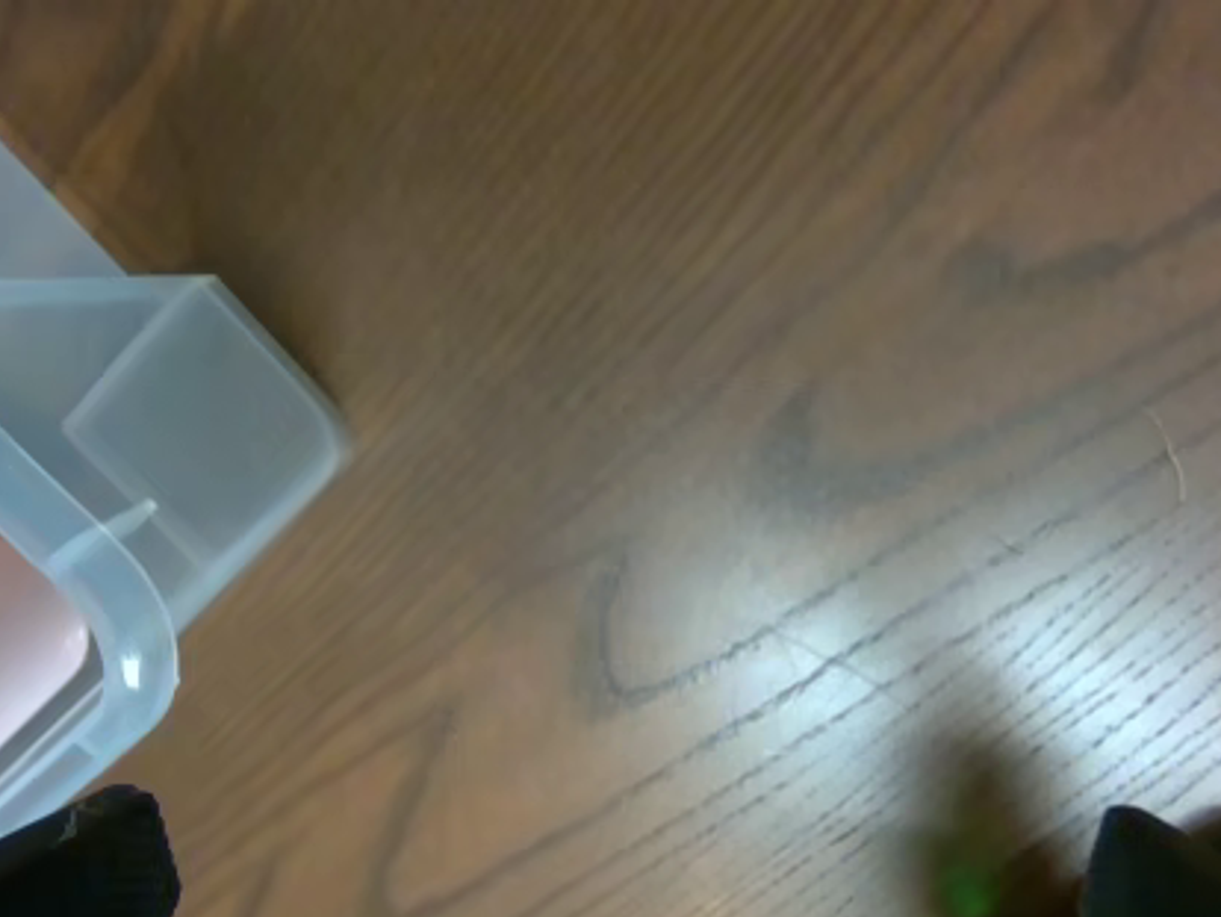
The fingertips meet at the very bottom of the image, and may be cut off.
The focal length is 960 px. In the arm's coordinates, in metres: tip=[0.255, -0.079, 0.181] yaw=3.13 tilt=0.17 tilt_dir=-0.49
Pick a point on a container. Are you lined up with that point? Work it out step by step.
Container: pixel (101, 402)
Going straight down, the gripper lands at: (716, 419)
Gap right in the picture ~ -0.193 m
Gap up in the picture ~ -0.002 m
Picture right, in the arm's axes = (cos(yaw), sin(yaw)) = (cos(3.13), sin(3.13)) = (-1.000, 0.012)
Picture up, in the arm's axes = (-sin(yaw), cos(yaw)) = (-0.012, -1.000)
Move = gap right * picture right + gap up * picture up = -0.193 * (-1.000, 0.012) + (-0.002) * (-0.012, -1.000) = (0.193, 0.000) m
Goal = tip + move = (0.255, -0.079) + (0.193, 0.000) = (0.448, -0.079) m
Distance to move = sqrt(0.193**2 + 0.000**2) = 0.193 m
Lined up (within 0.02 m)? 0.193 >= 0.02, so no
